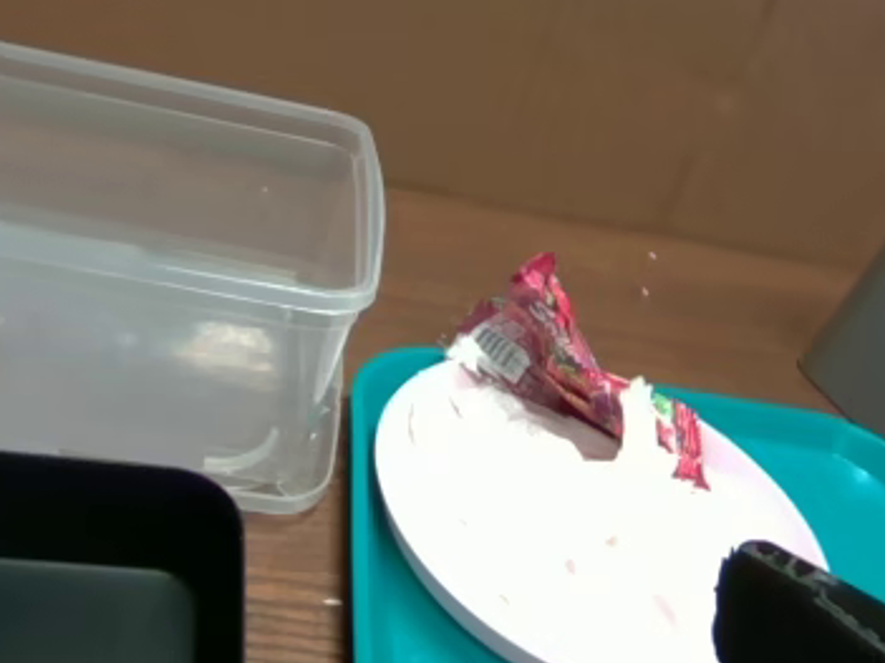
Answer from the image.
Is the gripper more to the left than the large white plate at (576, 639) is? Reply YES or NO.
YES
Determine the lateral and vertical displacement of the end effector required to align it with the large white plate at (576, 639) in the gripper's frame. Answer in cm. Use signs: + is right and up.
[8.8, -16.9]
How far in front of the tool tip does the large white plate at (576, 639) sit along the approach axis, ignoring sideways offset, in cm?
13.4
